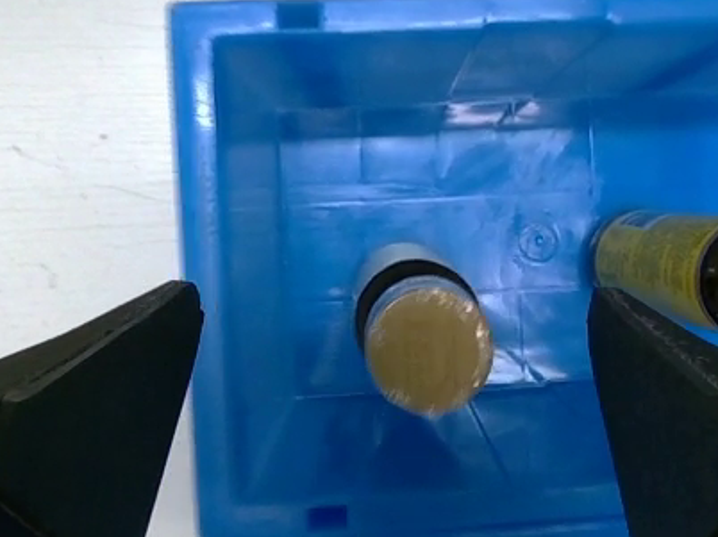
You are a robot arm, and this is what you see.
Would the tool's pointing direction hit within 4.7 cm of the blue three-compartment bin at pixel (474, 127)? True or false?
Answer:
False
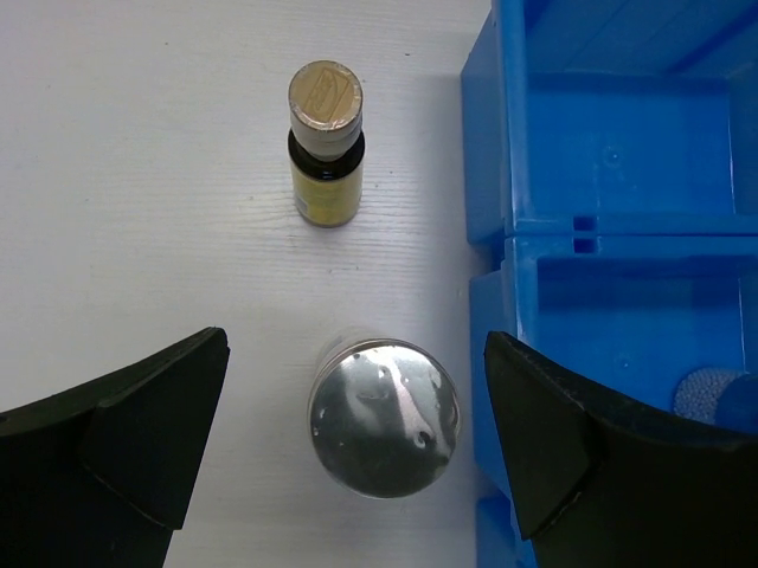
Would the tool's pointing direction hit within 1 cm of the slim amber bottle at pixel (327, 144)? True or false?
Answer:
False
